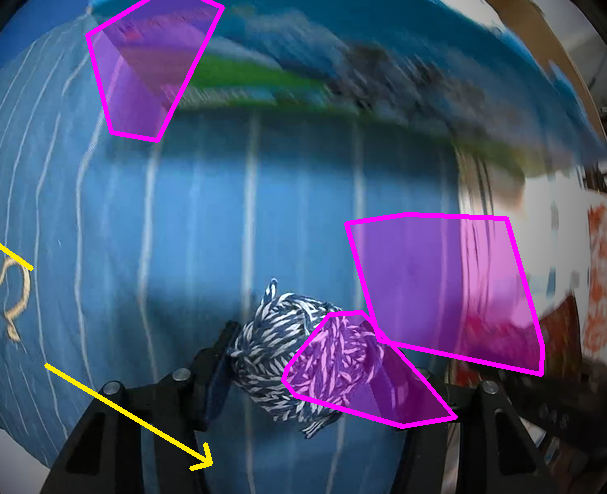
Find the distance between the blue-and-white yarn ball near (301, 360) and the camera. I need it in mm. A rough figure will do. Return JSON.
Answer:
{"value_mm": 81}
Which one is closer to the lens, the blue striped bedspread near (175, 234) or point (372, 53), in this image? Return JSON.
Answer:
{"value": "point (372, 53)"}
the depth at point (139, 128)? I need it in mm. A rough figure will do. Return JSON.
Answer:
{"value_mm": 142}
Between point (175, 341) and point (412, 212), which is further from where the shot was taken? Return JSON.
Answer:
{"value": "point (412, 212)"}
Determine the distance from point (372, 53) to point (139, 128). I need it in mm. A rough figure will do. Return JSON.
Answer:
{"value_mm": 161}
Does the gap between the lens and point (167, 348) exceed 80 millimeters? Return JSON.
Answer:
{"value": true}
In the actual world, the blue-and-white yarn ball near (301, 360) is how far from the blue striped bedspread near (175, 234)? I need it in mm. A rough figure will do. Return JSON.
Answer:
{"value_mm": 111}
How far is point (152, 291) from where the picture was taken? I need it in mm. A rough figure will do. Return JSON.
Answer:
{"value_mm": 140}
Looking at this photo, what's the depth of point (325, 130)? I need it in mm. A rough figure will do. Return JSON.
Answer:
{"value_mm": 157}
